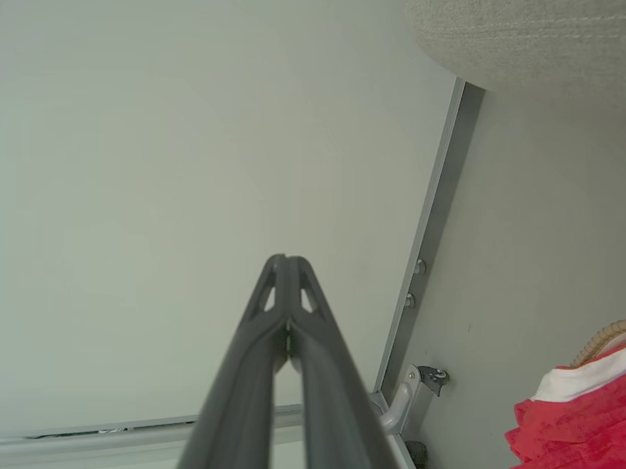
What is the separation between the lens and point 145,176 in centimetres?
55.0

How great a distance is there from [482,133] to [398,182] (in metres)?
0.18

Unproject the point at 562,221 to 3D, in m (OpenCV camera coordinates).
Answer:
(0.351, -0.019, 0.535)

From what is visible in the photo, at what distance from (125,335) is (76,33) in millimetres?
532

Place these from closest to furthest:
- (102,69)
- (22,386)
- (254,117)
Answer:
(102,69), (254,117), (22,386)

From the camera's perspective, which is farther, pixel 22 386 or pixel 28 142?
pixel 22 386

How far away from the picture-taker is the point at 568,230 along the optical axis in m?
0.53

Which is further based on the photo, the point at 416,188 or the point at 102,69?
the point at 416,188

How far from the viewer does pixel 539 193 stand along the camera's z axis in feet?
1.87

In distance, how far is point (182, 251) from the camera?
62.6cm

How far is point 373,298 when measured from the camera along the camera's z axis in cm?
81.0

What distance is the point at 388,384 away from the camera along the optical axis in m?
0.96

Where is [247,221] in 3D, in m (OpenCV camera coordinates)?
(-0.119, -0.025, 0.640)

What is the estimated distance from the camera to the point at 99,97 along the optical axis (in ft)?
1.59

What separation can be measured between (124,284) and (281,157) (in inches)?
14.57

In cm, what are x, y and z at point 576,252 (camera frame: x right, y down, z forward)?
(35.7, 2.4, 51.6)

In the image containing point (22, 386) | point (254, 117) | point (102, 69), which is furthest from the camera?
point (22, 386)

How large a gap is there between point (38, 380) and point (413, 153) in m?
0.86

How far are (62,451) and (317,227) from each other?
754 mm

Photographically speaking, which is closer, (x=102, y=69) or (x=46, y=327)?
(x=102, y=69)

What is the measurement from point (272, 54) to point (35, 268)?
1.760 ft

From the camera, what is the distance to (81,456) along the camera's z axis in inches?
28.50

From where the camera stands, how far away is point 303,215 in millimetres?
673
